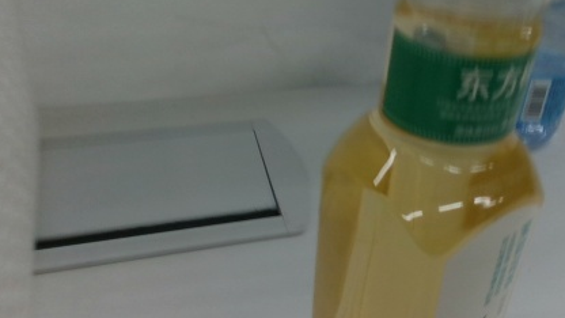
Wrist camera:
- Depth estimate for the spot at [224, 25], please. I need it in inches.
- 16.9 inches
- Is it the case that the spot at [117, 60] lies farther from the camera than the spot at [122, 241]? True or false?
- true
- please estimate depth for the spot at [534, 98]
I need it in inches.
- 15.1 inches
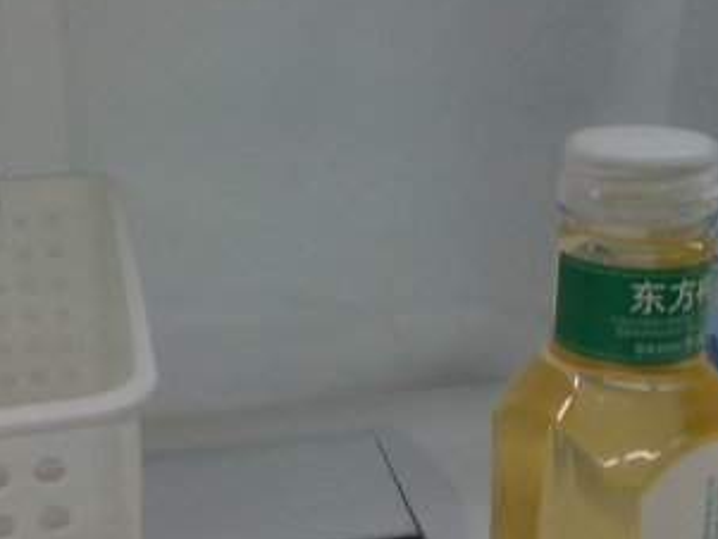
- Depth estimate for the spot at [17, 144], please. I need it in inches.
- 19.4 inches
- Is it the case that the spot at [184, 158] lies farther from the camera than the spot at [692, 437]? True or false?
- true
- please estimate depth for the spot at [692, 447]
I need it in inches.
- 10.3 inches
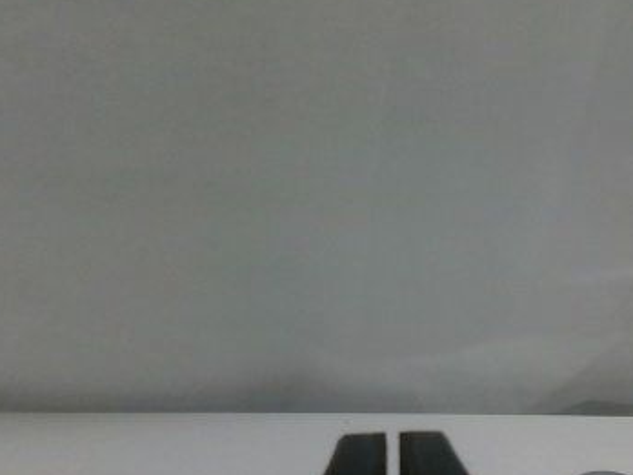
- Depth estimate for the spot at [99, 68], please. I need it in inches.
- 21.1 inches
- please estimate depth for the spot at [179, 30]
I need it in inches.
- 20.9 inches
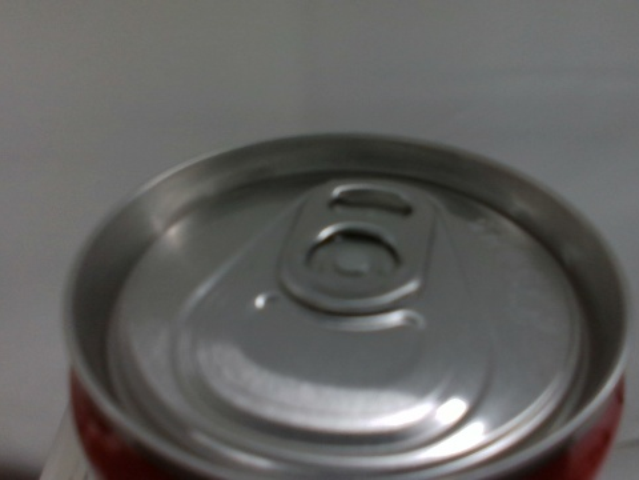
- Depth estimate for the spot at [31, 368], please. I need it in inches.
- 14.5 inches
- please estimate depth for the spot at [304, 118]
I need it in inches.
- 9.6 inches
